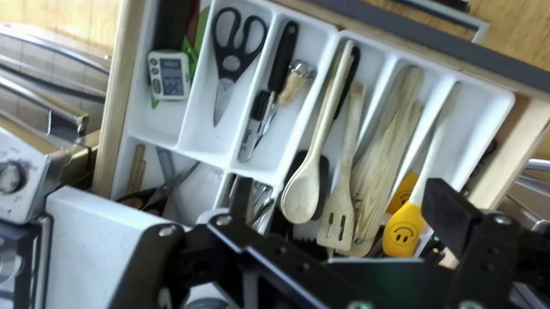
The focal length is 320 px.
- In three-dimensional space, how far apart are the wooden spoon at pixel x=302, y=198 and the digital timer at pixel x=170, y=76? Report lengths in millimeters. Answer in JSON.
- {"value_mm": 295}
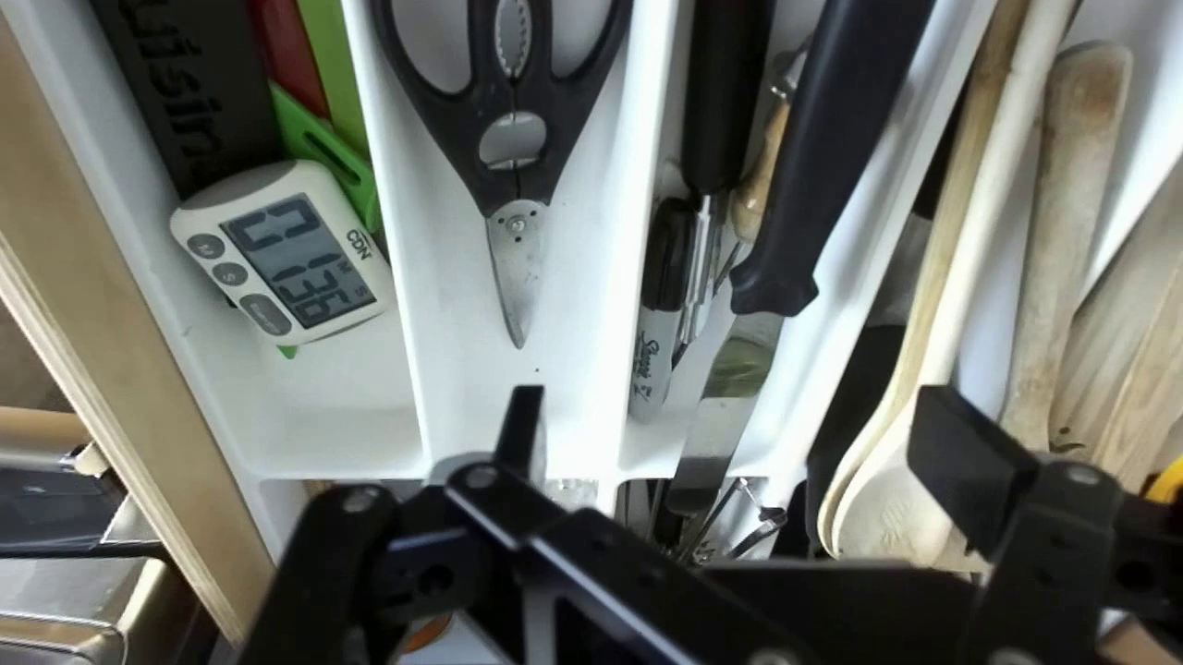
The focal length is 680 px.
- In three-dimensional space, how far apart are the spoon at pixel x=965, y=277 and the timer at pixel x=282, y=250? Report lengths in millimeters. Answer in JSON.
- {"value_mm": 263}
